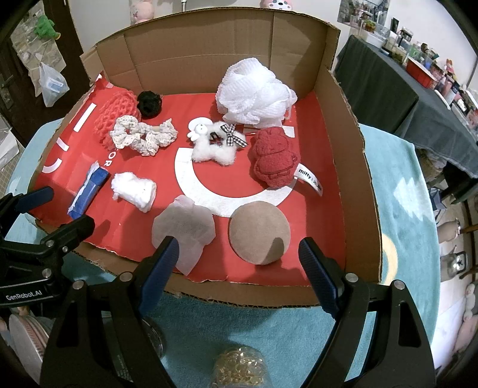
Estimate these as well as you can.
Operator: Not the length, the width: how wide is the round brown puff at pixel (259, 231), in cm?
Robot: roughly 5.3 centimeters
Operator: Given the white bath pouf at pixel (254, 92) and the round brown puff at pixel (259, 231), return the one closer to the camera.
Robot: the round brown puff
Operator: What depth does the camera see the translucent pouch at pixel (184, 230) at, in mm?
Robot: roughly 145 millimeters
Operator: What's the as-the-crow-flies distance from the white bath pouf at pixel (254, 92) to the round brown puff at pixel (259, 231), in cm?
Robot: roughly 13.9 centimeters
